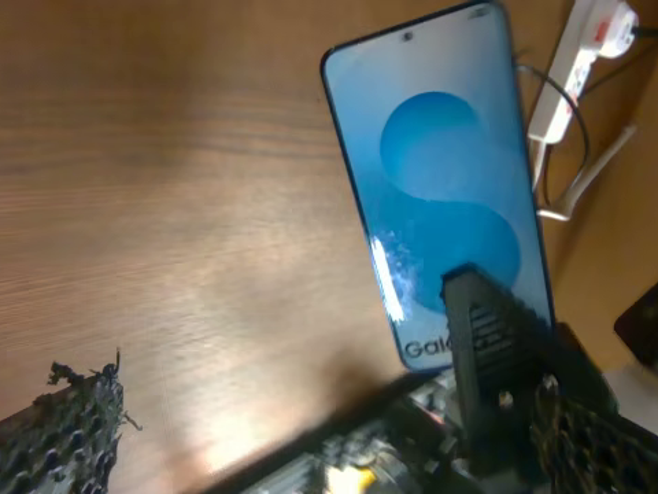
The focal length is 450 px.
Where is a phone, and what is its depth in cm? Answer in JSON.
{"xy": [420, 80], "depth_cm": 17.5}
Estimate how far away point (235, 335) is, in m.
0.345
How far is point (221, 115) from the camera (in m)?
0.255
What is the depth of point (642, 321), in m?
0.227
